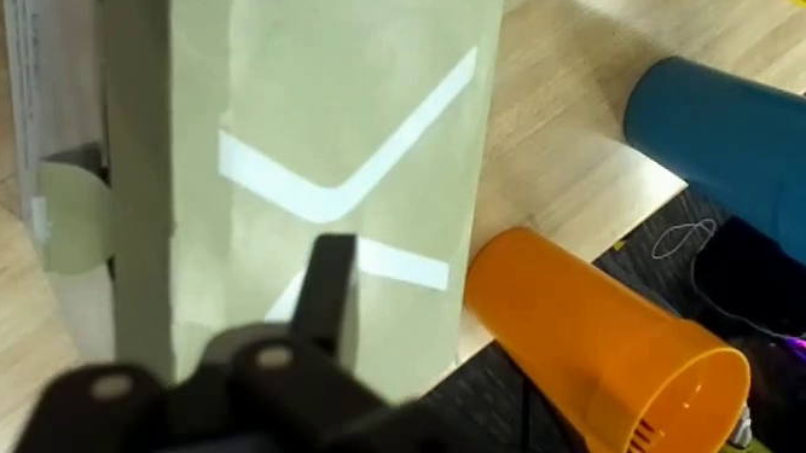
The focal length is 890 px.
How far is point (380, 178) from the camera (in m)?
0.238
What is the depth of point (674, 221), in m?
2.126
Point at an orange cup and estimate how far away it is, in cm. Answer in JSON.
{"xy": [639, 376], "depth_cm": 42.0}
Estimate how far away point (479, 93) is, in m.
0.262
